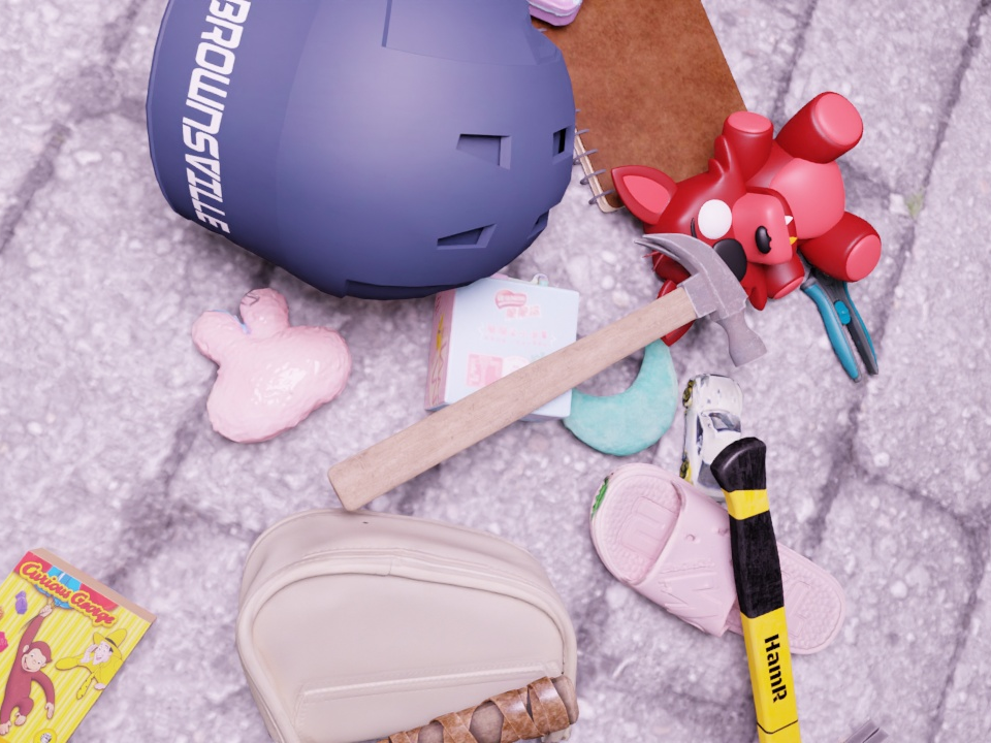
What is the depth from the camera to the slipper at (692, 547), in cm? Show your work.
Edge pixels: (597, 491), (831, 641)
Actual size across the line of sight ≈ 21.5 cm
Size in the image = √((831 - 597)² + (641 - 491)²) = 278 px
Focal length ≈ 950 px
Depth = focal length · actual size / size in the image = 950 · 21.5 / 278 = 73.5 cm
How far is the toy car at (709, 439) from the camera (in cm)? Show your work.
Edge pixels: (714, 374), (709, 496)
Actual size across the line of sight ≈ 10.0 cm
Size in the image = √((714 - 709)² + (496 - 374)²) = 122 px
Depth = focal length · actual size / size in the image = 950 · 10.0 / 122 = 77.9 cm
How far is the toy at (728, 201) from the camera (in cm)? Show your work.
Edge pixels: (618, 196), (863, 123)
Actual size across the line of sight ≈ 20.4 cm
Size in the image = √((863 - 618)² + (196 - 123)²) = 256 px
Depth = focal length · actual size / size in the image = 950 · 20.4 / 256 = 75.7 cm
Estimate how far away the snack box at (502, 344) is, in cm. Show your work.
Edge pixels: (431, 338), (576, 338)
Actual size across the line of sight ≈ 10.7 cm
Size in the image = 576 - 431 = 145 px
Depth = focal length · actual size / size in the image = 950 · 10.7 / 145 = 70.1 cm
